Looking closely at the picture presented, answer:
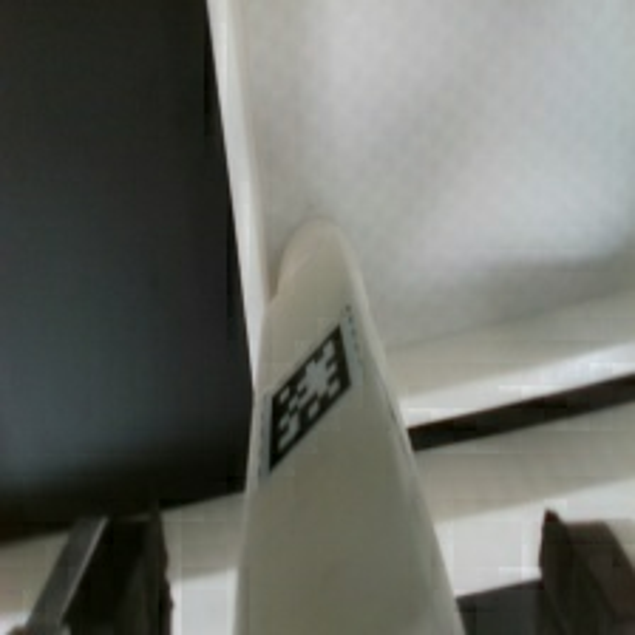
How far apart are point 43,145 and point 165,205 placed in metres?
0.04

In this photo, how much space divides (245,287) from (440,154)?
0.262 feet

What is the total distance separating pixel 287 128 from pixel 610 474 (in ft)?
0.47

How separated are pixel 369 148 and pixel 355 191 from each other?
0.41 inches

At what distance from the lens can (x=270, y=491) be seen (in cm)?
8.8

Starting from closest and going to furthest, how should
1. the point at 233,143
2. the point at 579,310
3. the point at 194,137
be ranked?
the point at 233,143 < the point at 194,137 < the point at 579,310

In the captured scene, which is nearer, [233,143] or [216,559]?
[233,143]

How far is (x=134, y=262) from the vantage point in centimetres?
17.3

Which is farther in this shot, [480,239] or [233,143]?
[480,239]

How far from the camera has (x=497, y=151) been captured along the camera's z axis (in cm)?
17.1

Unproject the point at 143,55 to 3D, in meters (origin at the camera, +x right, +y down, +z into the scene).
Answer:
(-0.063, -0.051, 0.159)

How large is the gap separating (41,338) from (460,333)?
16.7 cm

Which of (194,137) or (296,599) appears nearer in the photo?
(296,599)

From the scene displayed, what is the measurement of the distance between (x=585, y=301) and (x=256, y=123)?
0.456ft

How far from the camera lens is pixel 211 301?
0.18m

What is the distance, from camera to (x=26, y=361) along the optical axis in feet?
0.58

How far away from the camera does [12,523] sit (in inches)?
7.51

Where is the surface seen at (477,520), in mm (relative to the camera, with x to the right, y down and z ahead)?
(58, 44, 168)

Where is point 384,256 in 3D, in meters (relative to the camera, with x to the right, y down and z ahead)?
(0.024, -0.012, 0.176)

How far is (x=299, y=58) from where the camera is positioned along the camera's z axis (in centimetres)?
16.0

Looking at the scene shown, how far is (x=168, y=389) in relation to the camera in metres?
0.18

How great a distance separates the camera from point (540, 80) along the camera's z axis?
0.549 ft

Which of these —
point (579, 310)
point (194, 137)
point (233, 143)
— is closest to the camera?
point (233, 143)
